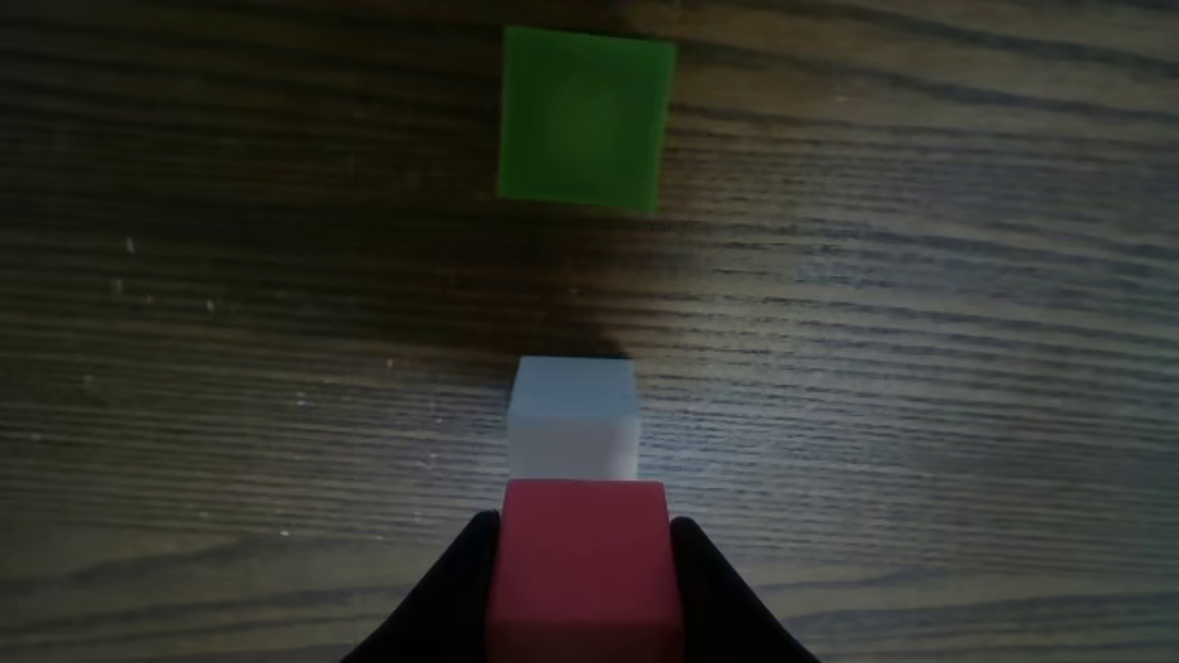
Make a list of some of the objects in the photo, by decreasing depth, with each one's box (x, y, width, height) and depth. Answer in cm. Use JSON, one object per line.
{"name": "white cube", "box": [508, 355, 133, 126], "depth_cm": 11.7}
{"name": "green cube", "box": [499, 26, 175, 186], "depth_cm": 9.3}

